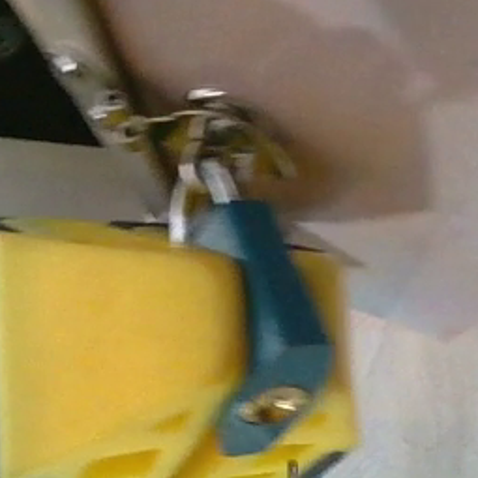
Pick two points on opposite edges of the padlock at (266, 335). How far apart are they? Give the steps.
Physical size ≈ 3.0 cm
Endpoints: (246, 199), (282, 434)
Apparent size = √((282 - 246)² + (434 - 199)²) = 238 px
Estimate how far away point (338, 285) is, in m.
0.11
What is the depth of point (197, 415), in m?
0.09
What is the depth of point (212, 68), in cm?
9.7
